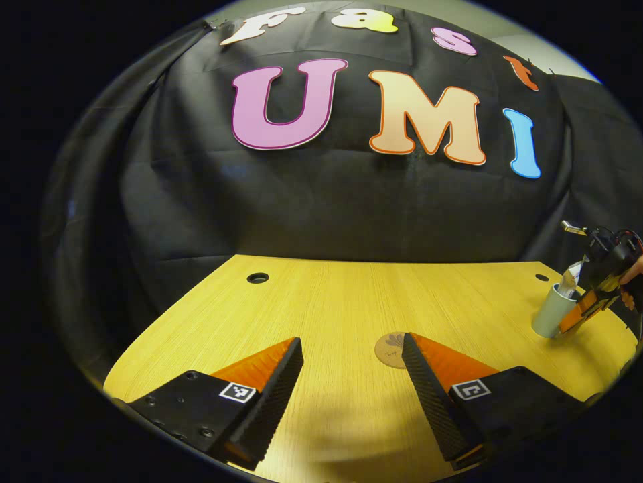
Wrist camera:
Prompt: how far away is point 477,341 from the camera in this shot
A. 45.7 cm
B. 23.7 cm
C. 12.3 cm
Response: B.

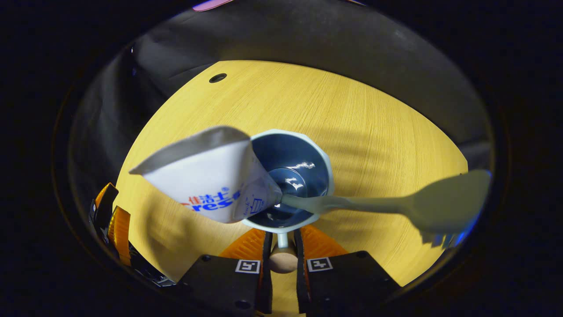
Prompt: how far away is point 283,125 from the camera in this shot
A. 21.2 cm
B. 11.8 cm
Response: A.

